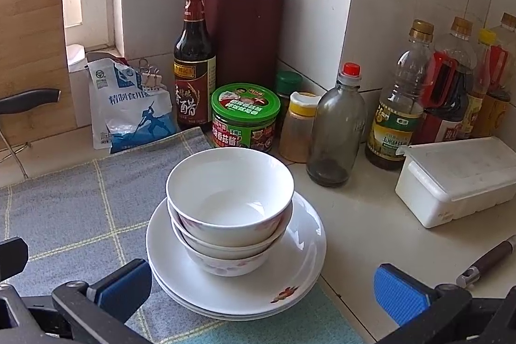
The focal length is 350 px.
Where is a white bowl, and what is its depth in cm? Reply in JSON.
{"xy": [230, 195], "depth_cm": 32.9}
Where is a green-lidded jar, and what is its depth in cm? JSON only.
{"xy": [246, 109], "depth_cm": 48.9}
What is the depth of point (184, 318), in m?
0.315
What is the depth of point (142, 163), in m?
0.493
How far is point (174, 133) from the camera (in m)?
0.534
